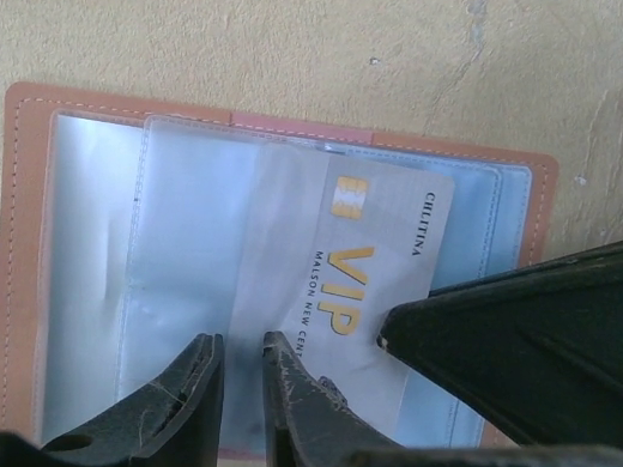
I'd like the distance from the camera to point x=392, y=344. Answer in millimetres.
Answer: Approx. 145 millimetres
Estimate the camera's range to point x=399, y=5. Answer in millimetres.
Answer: Approx. 157 millimetres
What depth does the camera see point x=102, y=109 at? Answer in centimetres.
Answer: Approx. 13.9 centimetres
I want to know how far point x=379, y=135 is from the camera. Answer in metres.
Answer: Approx. 0.159 metres
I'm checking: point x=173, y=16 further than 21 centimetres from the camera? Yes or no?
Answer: No
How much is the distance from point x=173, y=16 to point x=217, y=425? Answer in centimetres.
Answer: Approx. 11.0 centimetres
